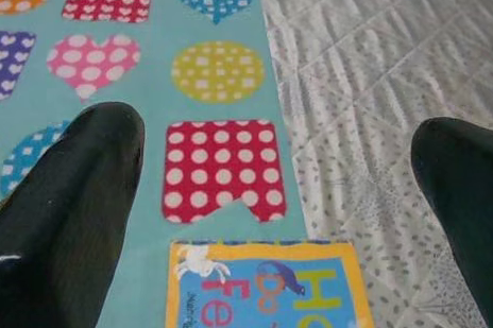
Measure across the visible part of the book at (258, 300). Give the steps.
Physical size ≈ 18.0 cm
Endpoints: (167, 300), (367, 300)
Apparent size = 367 − 167 = 200 px
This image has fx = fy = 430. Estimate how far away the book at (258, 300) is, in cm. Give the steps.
Distance from the camera = focal length × physical size / apparent size = 430 × 18.0 / 200 = 38.7 cm
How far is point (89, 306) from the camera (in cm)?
7.3
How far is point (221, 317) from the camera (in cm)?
37.1
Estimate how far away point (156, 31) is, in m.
0.658
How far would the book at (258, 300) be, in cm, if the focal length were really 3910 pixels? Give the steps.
Distance from the camera = focal length × physical size / apparent size = 3910 × 18.0 / 200 = 351.9 cm
